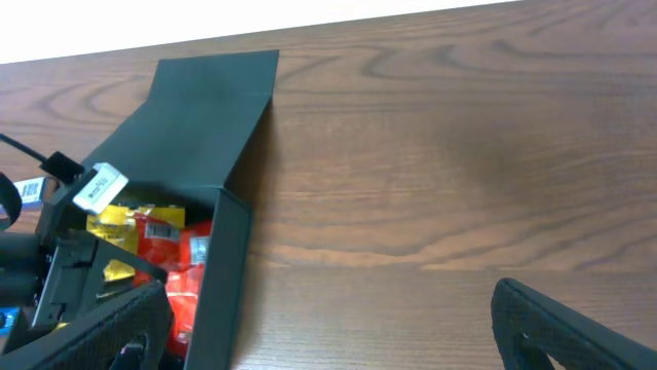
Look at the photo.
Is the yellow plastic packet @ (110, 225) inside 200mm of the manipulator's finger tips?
No.
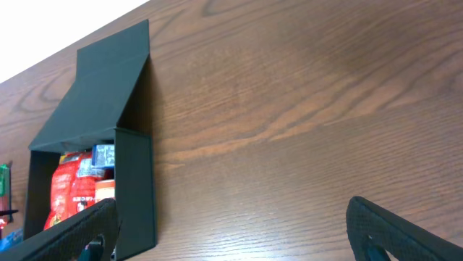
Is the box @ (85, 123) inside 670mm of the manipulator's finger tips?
Yes.
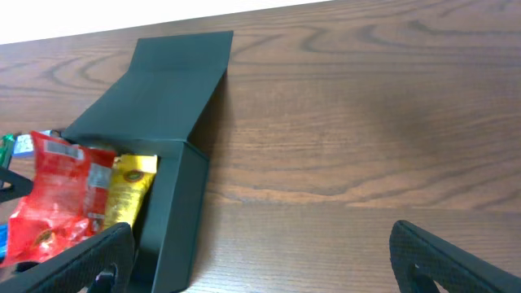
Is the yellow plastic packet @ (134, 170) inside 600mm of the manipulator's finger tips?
Yes.
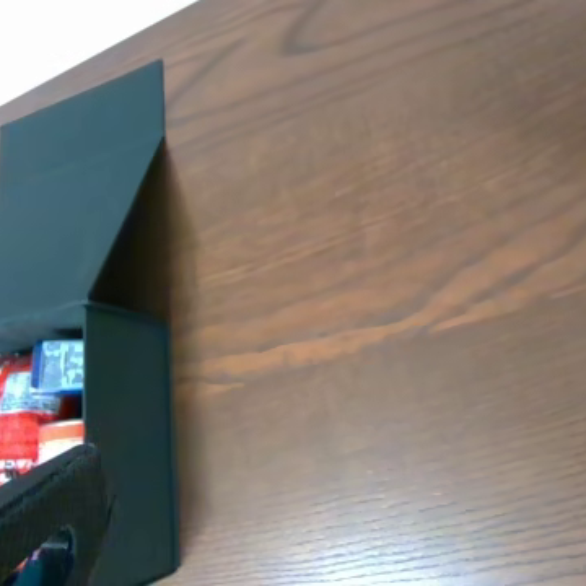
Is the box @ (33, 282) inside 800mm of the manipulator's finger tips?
Yes.
